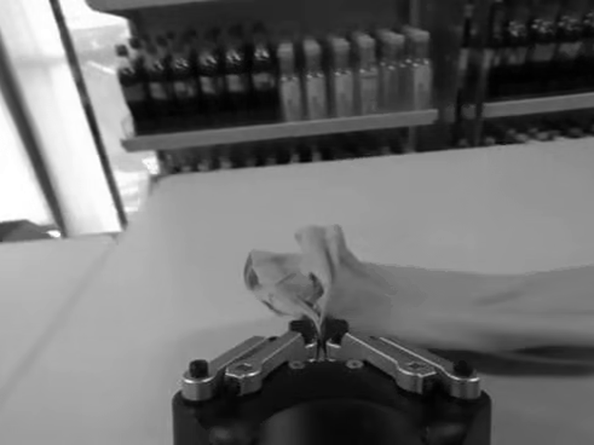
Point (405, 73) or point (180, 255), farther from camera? Point (405, 73).
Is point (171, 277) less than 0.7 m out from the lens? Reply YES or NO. YES.
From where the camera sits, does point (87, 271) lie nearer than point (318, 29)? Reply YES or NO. YES.
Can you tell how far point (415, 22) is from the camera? 1.298 m.
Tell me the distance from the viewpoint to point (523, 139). 1.211 m.
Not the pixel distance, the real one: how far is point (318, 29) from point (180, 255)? 1.121 m.
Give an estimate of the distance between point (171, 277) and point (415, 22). 1.260 m.
